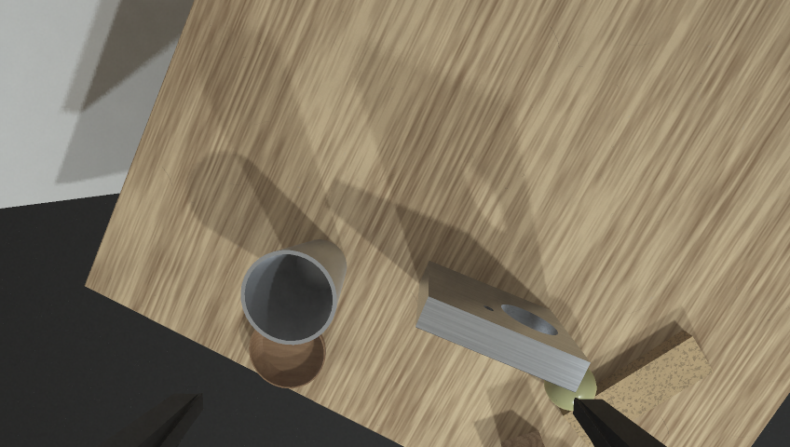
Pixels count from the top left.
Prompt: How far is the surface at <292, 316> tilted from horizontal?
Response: 84 degrees

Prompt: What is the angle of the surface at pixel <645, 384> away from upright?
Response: 73 degrees

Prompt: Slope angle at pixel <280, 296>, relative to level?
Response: 84 degrees

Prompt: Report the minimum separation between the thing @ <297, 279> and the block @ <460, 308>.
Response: 5.7 cm

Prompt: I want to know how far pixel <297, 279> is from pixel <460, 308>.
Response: 16.9 cm

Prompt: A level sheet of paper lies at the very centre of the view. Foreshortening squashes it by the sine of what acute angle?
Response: 80 degrees

